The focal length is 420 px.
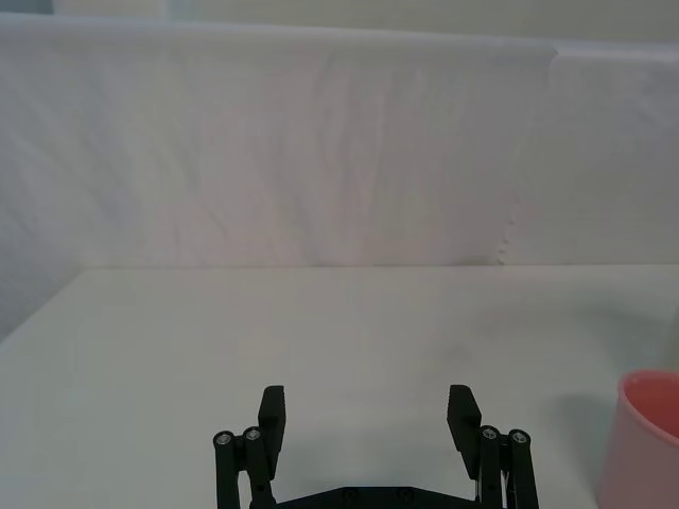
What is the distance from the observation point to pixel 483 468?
13.1cm

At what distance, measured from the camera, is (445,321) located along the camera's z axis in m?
0.48

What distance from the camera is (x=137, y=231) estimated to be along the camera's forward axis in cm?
55.9

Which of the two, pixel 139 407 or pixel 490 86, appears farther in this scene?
pixel 490 86

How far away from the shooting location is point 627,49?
517 millimetres

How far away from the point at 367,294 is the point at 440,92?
0.867 ft

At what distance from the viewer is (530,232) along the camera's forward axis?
0.61m

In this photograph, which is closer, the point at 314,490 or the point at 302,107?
the point at 314,490

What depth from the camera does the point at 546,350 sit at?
434 mm

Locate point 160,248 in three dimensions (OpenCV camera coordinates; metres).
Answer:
(-0.249, -0.008, 0.573)

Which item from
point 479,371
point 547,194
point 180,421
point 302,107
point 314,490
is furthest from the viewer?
point 547,194

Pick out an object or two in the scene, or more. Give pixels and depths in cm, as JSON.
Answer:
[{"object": "cup lid", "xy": [649, 437], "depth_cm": 22.7}]

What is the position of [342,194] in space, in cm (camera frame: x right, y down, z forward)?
(-0.1, -8.0, 56.2)

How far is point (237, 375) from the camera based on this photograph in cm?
38.7

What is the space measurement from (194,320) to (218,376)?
0.11 m

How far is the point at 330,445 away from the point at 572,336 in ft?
1.00

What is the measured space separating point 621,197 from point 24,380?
29.32 inches

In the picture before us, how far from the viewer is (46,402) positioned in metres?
0.35
